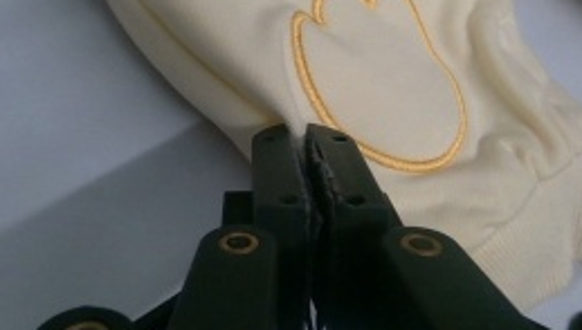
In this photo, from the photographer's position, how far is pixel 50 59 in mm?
116

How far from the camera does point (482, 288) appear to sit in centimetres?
6.3

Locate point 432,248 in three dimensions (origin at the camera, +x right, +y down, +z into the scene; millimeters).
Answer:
(20, 12, 73)

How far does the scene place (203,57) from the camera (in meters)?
0.10

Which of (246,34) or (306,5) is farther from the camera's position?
(306,5)

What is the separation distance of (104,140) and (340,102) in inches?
2.31

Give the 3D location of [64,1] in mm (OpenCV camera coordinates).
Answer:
(-60, -43, 121)

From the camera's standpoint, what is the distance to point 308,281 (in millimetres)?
80

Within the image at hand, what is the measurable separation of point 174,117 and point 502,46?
0.12 metres

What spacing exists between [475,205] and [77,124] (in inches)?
4.12

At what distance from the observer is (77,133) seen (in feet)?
0.38

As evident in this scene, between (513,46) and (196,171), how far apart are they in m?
0.12

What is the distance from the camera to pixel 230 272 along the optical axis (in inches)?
2.50

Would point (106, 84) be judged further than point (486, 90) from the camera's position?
No

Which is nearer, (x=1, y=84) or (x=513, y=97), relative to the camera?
(x=1, y=84)

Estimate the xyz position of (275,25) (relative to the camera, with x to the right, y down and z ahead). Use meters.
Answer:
(-0.004, -0.032, 0.111)

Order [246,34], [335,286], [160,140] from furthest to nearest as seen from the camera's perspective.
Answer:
[160,140] → [246,34] → [335,286]

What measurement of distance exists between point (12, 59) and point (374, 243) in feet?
0.32

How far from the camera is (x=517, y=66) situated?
17.1 cm

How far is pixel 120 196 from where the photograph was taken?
11.6 centimetres

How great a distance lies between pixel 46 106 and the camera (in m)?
0.11

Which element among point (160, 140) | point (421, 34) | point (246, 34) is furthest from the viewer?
point (421, 34)

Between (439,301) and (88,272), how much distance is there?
8.0 centimetres
